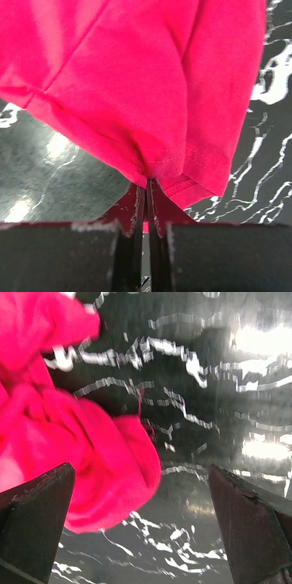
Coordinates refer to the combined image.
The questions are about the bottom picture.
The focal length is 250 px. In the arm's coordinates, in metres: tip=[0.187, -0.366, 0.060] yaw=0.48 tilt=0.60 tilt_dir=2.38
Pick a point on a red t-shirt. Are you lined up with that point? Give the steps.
Red t-shirt: at (37, 422)
Where the gripper would land if lowered vertically: (154, 445)
Gap right in the image ≈ -0.082 m
Gap up in the image ≈ 0.019 m
Image right, in the arm's axes = (cos(yaw), sin(yaw)) = (cos(0.48), sin(0.48)) = (0.887, 0.462)
Image up, in the arm's axes = (-sin(yaw), cos(yaw)) = (-0.462, 0.887)
Move = gap right · image right + gap up · image up = -0.082 · (0.887, 0.462) + 0.019 · (-0.462, 0.887) = (-0.082, -0.021) m
New position = tip + move = (0.187, -0.366) + (-0.082, -0.021) = (0.105, -0.387) m
Distance to move = √((-0.082)² + (-0.021)²) = 0.085 m
Lined up (within 0.02 m)? 0.085 ≥ 0.02, so no
